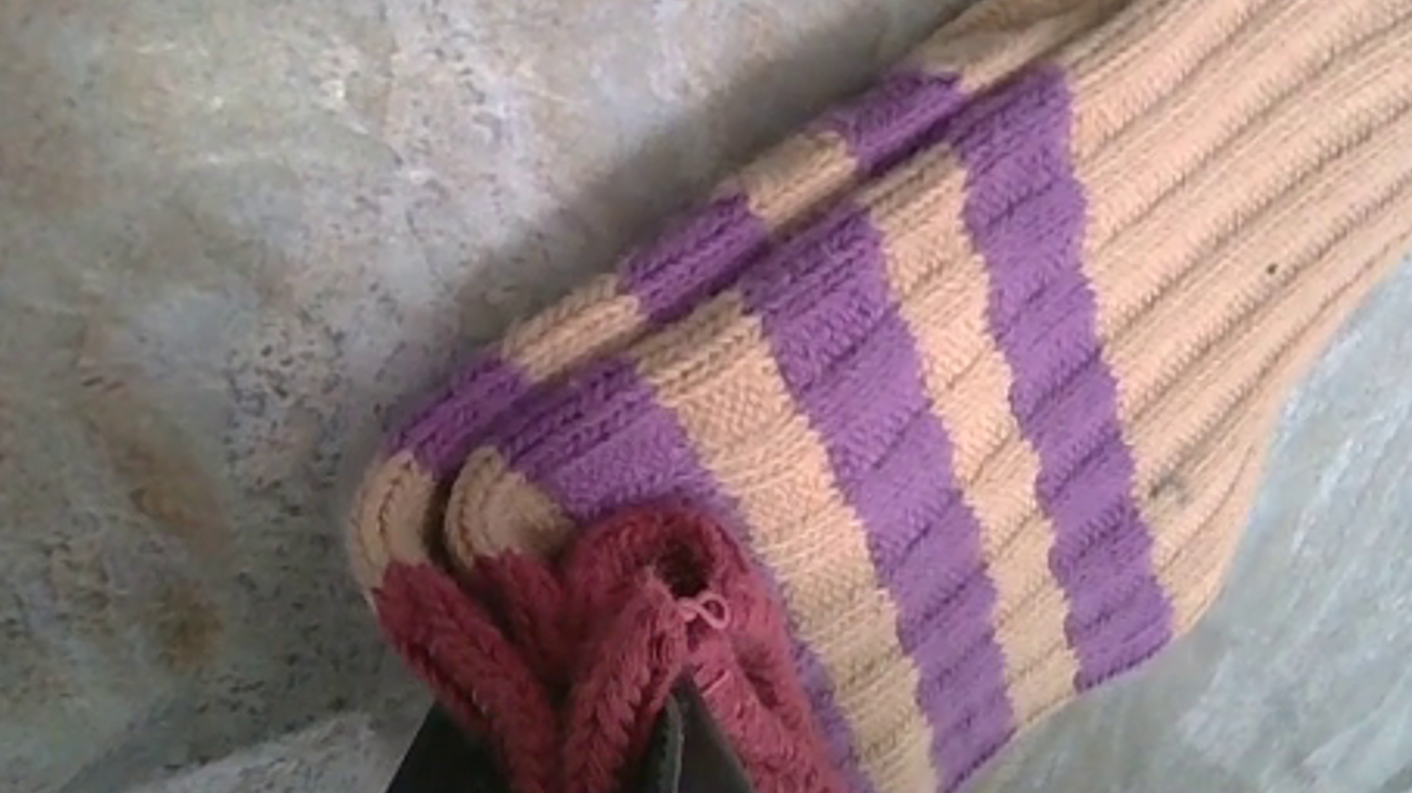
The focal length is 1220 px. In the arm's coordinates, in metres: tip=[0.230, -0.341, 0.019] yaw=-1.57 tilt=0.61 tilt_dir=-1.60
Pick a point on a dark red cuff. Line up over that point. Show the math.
Dark red cuff: at (598, 673)
Where the gripper would land: (489, 628)
Offset right in the image ≈ -0.004 m
Offset up in the image ≈ 0.015 m, after correcting for the viewing angle (in raw pixels, the point is below the landing spot)
Image right, in the arm's axes = (cos(yaw), sin(yaw)) = (cos(-1.57), sin(-1.57)) = (0.001, -1.000)
Image up, in the arm's axes = (-sin(yaw), cos(yaw)) = (1.000, 0.001)
Move = offset right × image right + offset up × image up = -0.004 × (0.001, -1.000) + 0.015 × (1.000, 0.001) = (0.015, 0.004) m
Target = tip + move = (0.230, -0.341) + (0.015, 0.004) = (0.245, -0.337) m
Length of the move = √(0.015² + 0.004²) = 0.016 m
Lined up already (within 0.02 m)? 0.016 < 0.02, so yes
